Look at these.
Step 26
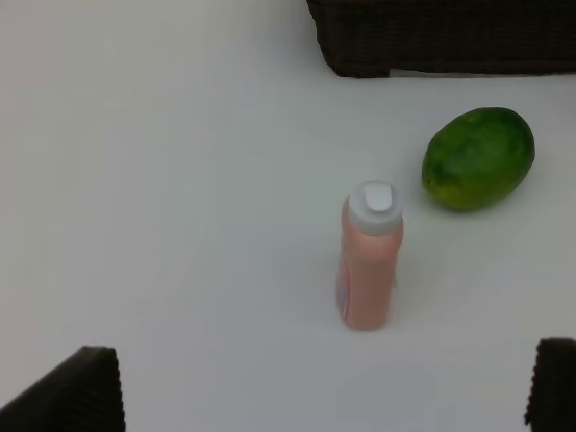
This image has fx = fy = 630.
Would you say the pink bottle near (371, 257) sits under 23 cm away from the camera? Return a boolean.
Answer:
false
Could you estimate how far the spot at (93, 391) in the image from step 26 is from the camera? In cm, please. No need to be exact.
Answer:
10 cm
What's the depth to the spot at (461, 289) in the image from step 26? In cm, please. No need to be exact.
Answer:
42 cm
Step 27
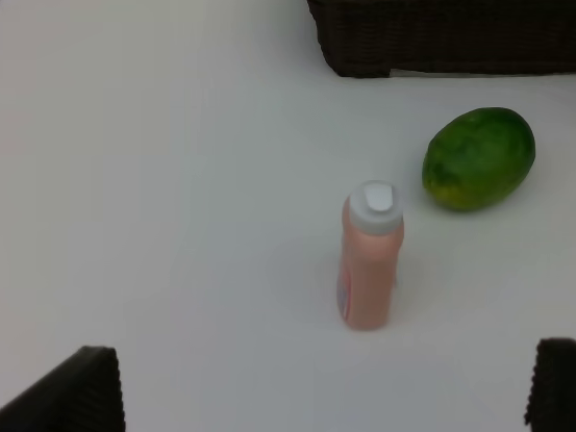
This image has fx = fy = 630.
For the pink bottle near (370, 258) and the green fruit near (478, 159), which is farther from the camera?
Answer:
the green fruit
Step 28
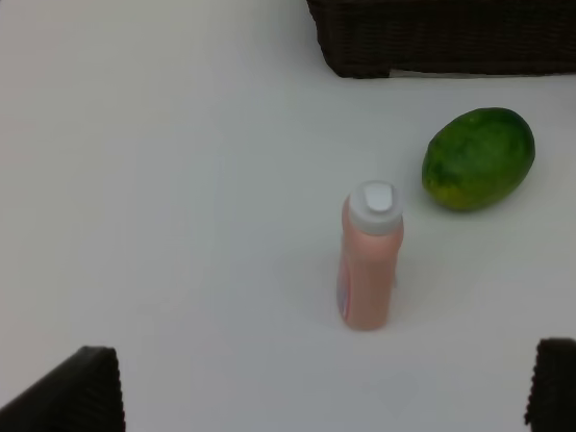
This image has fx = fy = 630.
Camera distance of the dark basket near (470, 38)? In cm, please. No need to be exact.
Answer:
49 cm
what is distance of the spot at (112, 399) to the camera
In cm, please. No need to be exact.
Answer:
11 cm
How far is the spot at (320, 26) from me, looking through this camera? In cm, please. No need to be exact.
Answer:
50 cm
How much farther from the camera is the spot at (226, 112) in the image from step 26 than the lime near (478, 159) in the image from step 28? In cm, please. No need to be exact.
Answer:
11 cm
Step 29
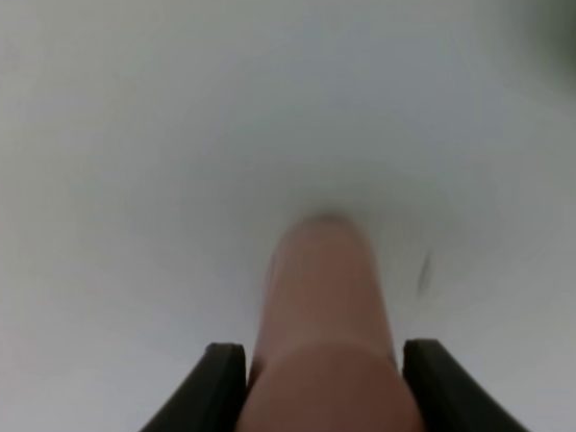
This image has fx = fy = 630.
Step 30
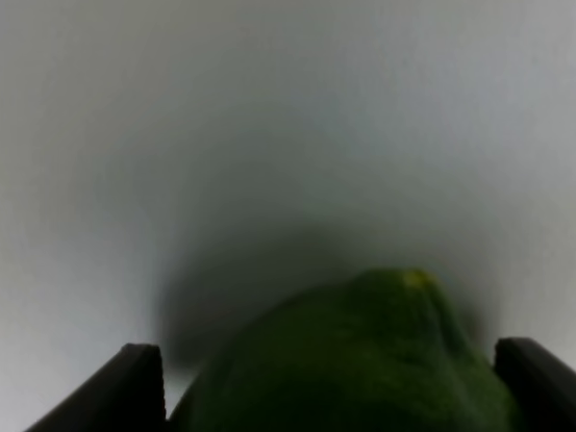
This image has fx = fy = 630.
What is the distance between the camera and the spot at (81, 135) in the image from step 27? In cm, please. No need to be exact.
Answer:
50 cm
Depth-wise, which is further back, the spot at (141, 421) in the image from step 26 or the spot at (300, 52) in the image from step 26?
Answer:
the spot at (300, 52) in the image from step 26
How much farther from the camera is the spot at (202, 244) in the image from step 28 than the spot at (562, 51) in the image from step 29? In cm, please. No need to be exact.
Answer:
28 cm
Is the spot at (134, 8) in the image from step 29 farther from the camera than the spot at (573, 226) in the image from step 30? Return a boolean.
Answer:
true
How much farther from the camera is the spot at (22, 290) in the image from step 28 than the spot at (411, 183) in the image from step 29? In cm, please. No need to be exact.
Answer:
26 cm
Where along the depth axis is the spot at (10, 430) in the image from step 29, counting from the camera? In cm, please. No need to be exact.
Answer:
18 cm
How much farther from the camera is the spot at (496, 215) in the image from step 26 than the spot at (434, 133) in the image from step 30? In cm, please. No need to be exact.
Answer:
34 cm
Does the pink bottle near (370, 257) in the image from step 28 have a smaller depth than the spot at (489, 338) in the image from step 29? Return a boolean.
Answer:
false
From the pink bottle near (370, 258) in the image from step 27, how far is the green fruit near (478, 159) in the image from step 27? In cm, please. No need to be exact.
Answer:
12 cm
